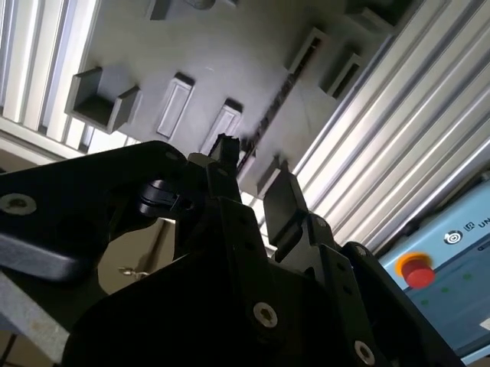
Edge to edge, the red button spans 2.6 cm.
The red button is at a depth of 30.2 cm.
